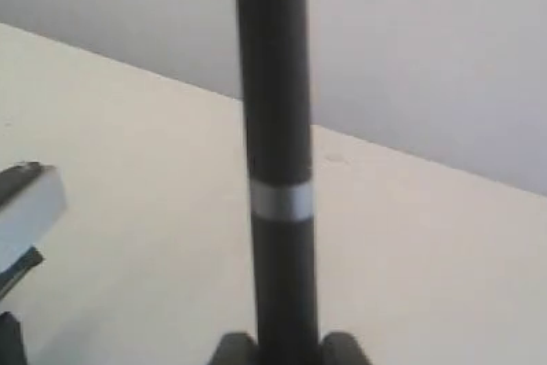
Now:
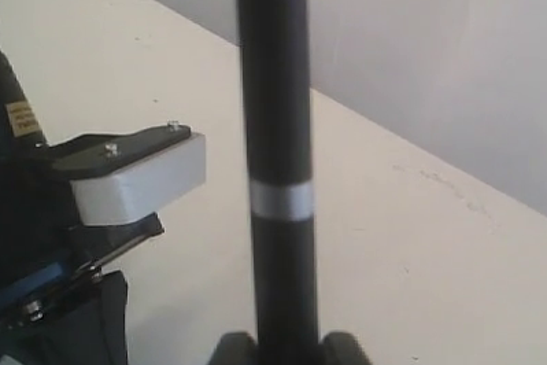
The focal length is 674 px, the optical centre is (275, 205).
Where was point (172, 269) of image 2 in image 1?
[63, 291]
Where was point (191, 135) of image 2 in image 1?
[42, 170]
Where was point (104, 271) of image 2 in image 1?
out of view
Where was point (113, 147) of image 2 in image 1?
out of view
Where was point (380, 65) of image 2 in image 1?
[222, 41]
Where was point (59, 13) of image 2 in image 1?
out of view
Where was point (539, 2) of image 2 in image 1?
out of view
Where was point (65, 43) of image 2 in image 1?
out of view
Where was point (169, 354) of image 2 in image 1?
out of view
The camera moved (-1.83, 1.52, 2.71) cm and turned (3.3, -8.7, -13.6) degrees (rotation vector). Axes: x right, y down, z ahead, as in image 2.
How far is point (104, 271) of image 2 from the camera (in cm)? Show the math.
Match in image 1: out of view, so can't triangulate
Depth by eye ≈ 44.9 cm
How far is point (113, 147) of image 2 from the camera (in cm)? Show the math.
Match in image 1: out of view, so can't triangulate
Depth by eye ≈ 28.0 cm
